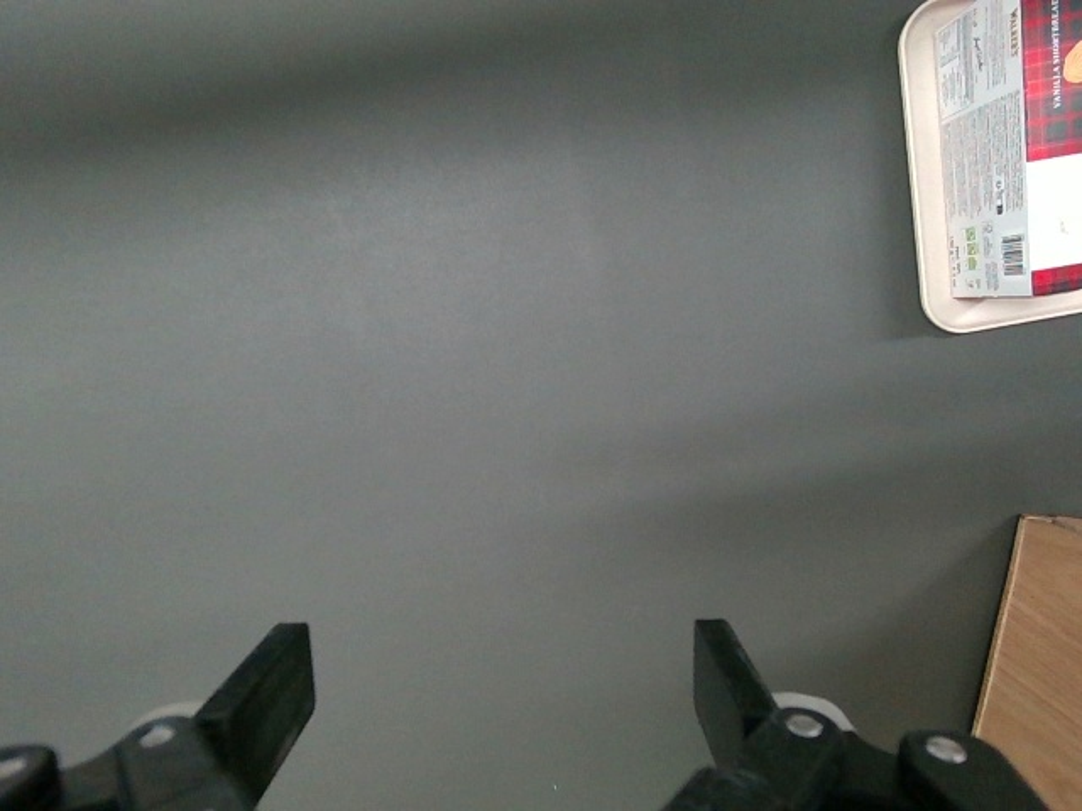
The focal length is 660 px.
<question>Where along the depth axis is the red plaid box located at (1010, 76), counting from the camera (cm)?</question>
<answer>41.6</answer>
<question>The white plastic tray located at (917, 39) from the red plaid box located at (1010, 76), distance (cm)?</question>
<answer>9.7</answer>
